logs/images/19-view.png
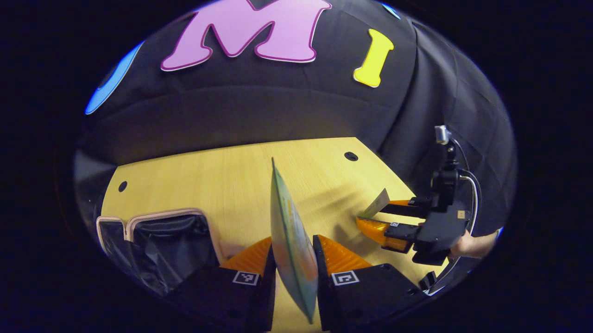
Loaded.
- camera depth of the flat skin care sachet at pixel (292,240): 84 mm
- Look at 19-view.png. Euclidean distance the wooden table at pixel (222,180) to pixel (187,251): 231 mm
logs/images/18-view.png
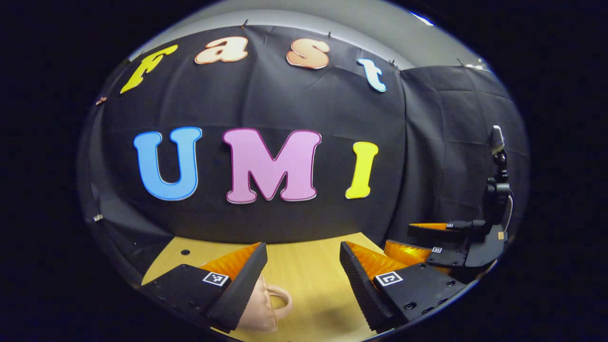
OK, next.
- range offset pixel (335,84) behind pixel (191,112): 126 mm
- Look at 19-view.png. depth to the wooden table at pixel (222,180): 363 mm
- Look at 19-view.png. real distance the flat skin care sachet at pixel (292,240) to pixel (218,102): 373 mm
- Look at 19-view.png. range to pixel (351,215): 349 mm
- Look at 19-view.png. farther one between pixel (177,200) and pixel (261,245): pixel (177,200)
